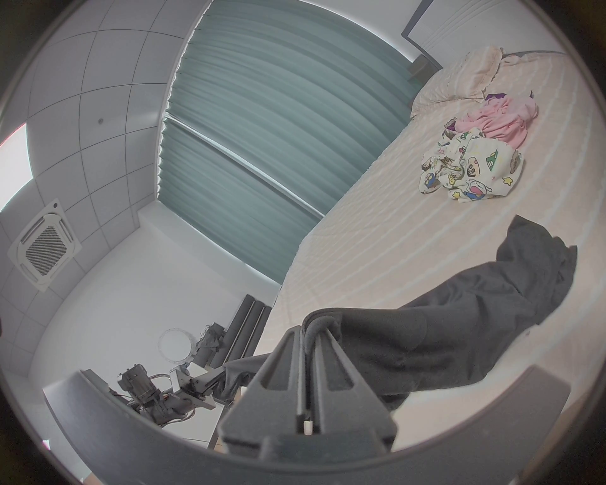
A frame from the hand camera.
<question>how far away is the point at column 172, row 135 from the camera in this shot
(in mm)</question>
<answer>Approx. 1609 millimetres</answer>
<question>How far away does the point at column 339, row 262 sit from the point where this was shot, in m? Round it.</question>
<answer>Approx. 0.70 metres</answer>
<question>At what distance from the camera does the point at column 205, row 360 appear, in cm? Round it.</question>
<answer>Approx. 158 centimetres</answer>
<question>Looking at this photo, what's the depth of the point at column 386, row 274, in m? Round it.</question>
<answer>Approx. 0.41 metres</answer>
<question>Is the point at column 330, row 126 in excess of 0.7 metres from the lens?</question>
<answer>Yes</answer>
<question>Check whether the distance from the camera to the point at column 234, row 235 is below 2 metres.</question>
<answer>No</answer>
